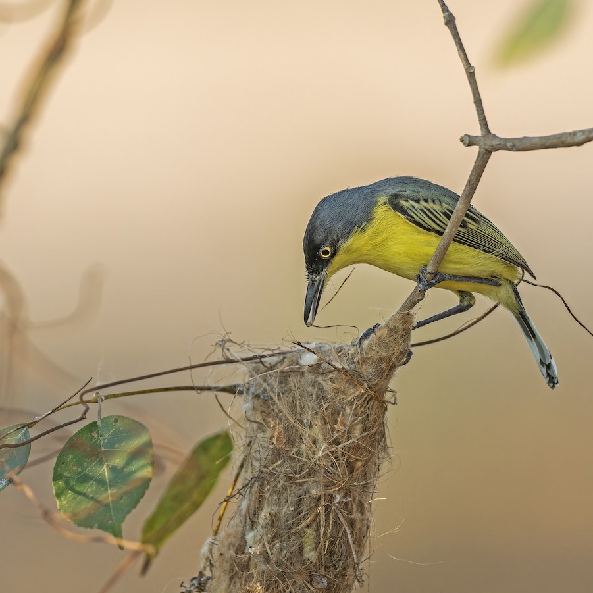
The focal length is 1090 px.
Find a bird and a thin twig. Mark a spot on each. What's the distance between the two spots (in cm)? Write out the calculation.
Bird: at (412, 243), depth ≈ 30.2 cm
Thin twig: at (72, 536), depth ≈ 23.9 cm
Offset across the image ≈ 10.1 cm
Depth offset = 30.2 - 23.9 = 6.3 cm
Distance = √(offset across the image² + depth offset²) = √(10.1² + 6.3²) = 11.9 cm
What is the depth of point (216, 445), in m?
0.270
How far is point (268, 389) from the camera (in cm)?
27.4
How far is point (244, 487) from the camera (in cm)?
26.6
